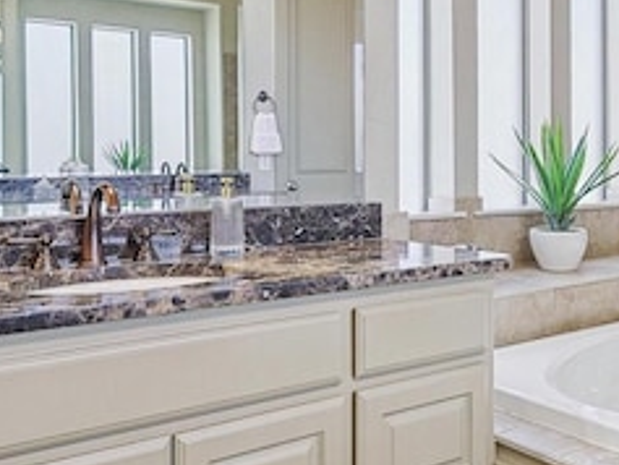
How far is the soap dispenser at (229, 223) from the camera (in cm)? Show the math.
Edge pixels: (227, 178), (227, 259)
Actual size ~ 18.4 cm
Apparent size = 259 - 178 = 81 px
Focal length ~ 820 px
Distance from the camera = focal length * actual size / apparent size = 820 * 18.4 / 81 = 186.3 cm
